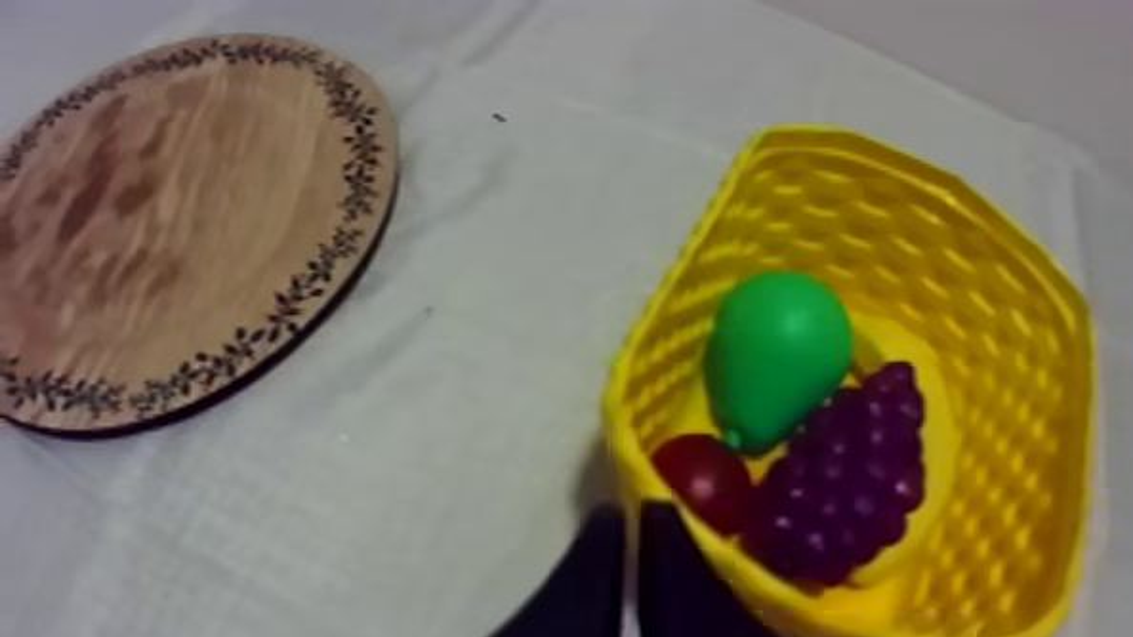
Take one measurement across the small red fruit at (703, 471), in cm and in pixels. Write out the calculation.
True span ≈ 4.0 cm
Edge pixels: (672, 440), (742, 510)
Apparent span = √((742 − 672)² + (510 − 440)²) = 99 px
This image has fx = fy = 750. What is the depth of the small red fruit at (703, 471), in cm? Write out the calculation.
Depth = focal length × true span ÷ apparent span = 750 × 4.0 ÷ 99 = 30.3 cm
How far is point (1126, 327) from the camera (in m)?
0.45
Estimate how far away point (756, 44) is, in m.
0.52
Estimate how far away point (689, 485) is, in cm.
28.1
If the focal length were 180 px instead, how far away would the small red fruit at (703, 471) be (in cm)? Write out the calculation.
Depth = focal length × true span ÷ apparent span = 180 × 4.0 ÷ 99 = 7.3 cm
